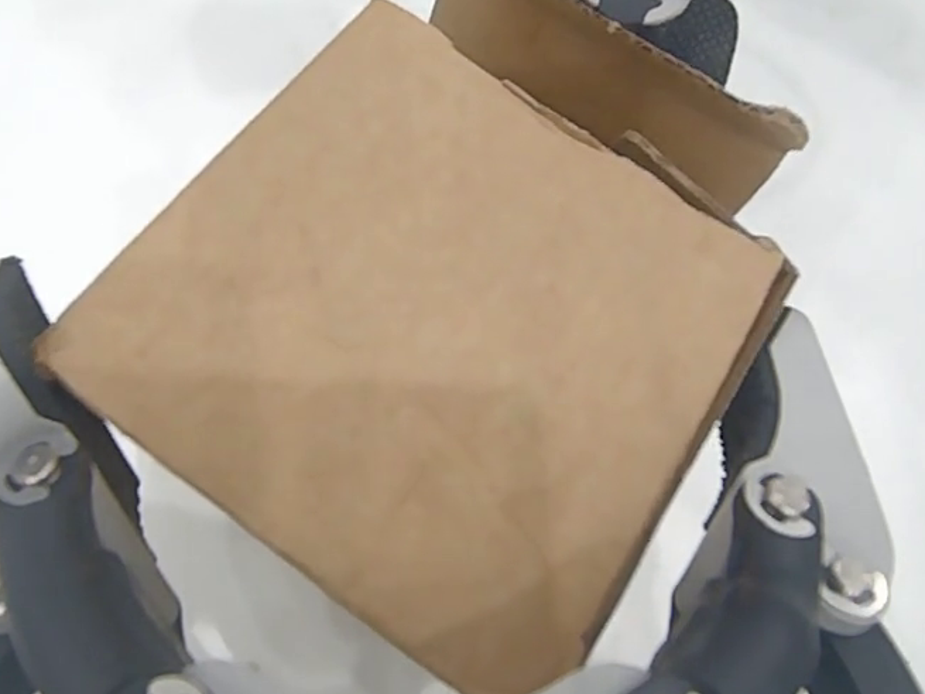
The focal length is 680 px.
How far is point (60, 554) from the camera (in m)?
0.07
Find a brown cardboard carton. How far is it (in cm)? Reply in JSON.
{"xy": [437, 338], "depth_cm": 9.3}
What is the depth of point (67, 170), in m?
0.18
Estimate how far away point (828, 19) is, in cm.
24.4
